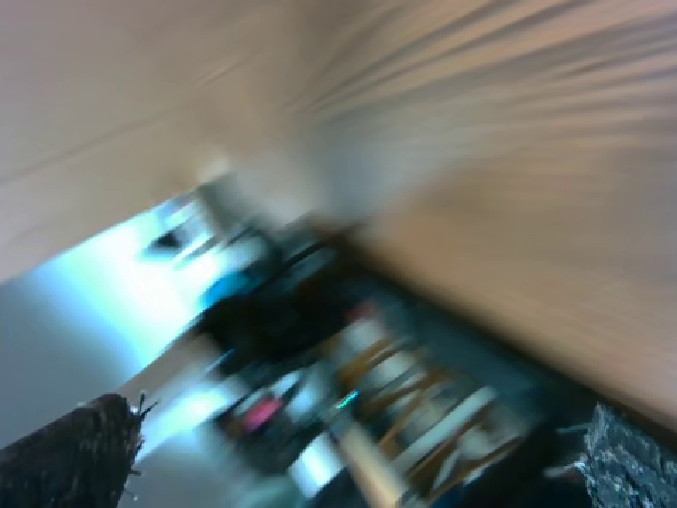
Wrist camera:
**Question:** Can you tell how far the spot at pixel (446, 264) is from the camera?
**Answer:** 333mm

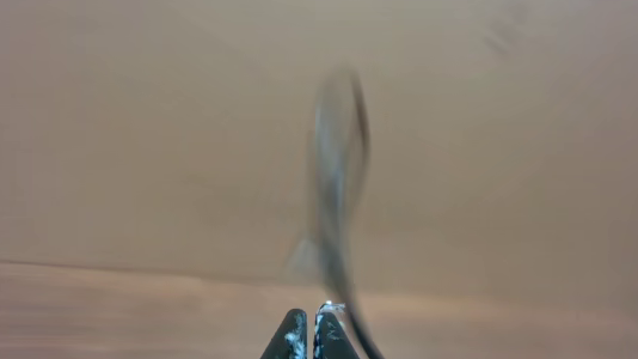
**Question:** Can you tell how far the spot at pixel (124, 91) is from the camera?
**Answer:** 590mm

